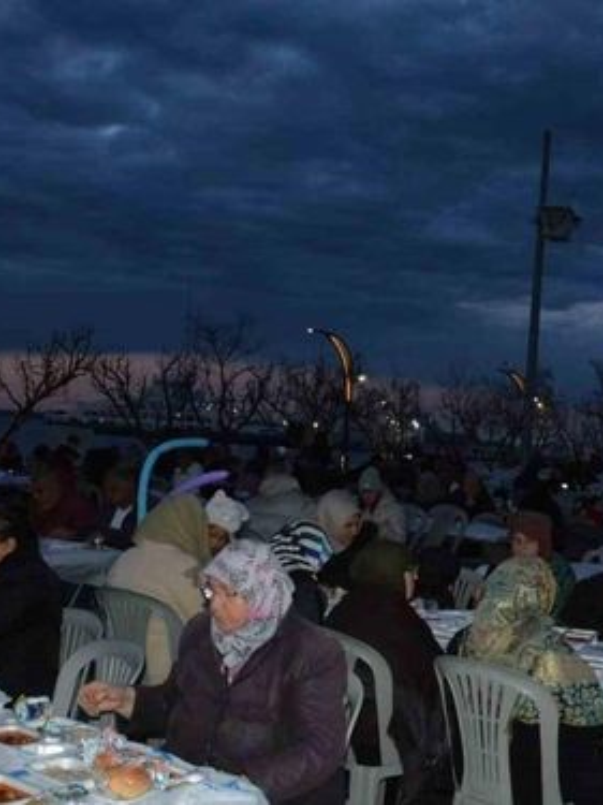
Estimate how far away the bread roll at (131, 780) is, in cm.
315.8
